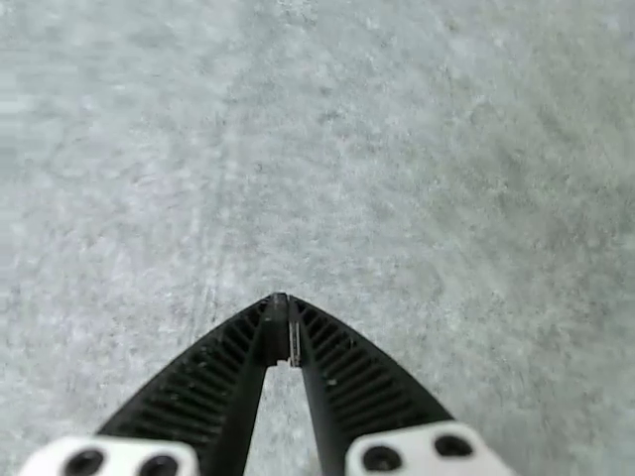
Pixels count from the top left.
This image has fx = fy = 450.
The distance between the lens and the spot at (x=227, y=222) is 24.4cm.
The distance from the camera to the spot at (x=568, y=188) is 24.2cm.
The Euclidean distance from the spot at (x=616, y=228) to the spot at (x=449, y=363) measures 11.3cm.
Looking through the camera, the spot at (x=616, y=228) is about 23.9cm away.
Judging by eye, the spot at (x=122, y=170) is 24.7cm from the camera.
